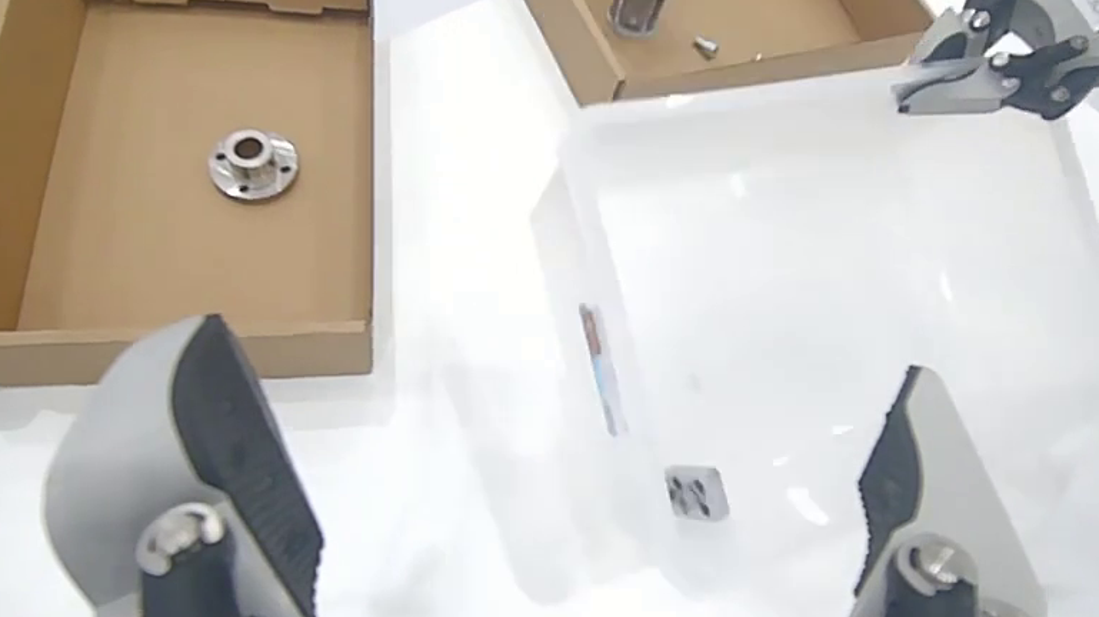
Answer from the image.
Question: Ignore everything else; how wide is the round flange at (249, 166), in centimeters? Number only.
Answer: 5.8

